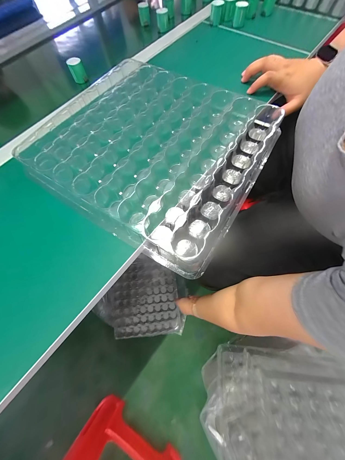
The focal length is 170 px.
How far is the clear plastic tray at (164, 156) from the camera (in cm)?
29.0
